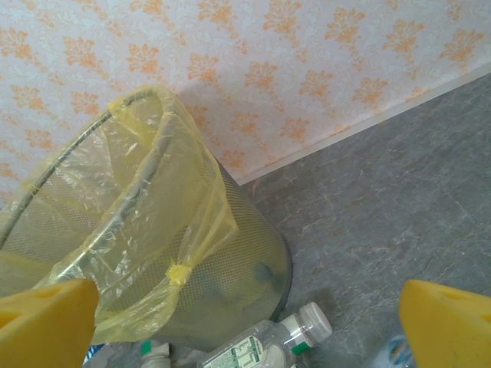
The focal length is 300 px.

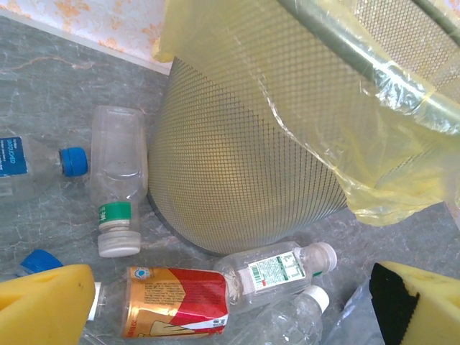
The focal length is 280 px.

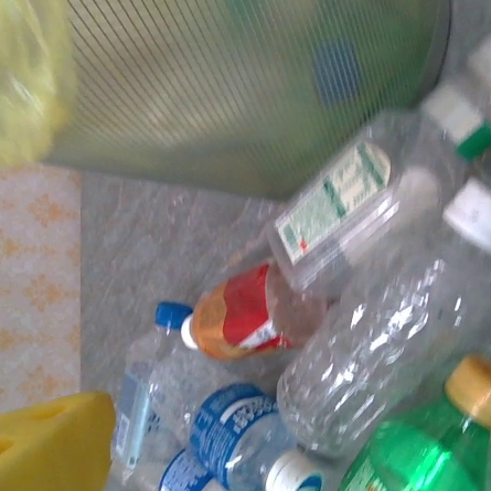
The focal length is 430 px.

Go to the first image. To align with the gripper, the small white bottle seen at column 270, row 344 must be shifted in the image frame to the left.
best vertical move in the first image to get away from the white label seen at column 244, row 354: up
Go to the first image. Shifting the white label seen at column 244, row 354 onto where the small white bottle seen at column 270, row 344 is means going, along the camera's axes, 2.9 cm to the right, 1.1 cm up and 0.0 cm forward.
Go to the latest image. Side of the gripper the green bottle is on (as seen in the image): right
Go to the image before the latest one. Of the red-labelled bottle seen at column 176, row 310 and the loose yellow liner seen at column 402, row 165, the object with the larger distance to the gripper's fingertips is the red-labelled bottle.
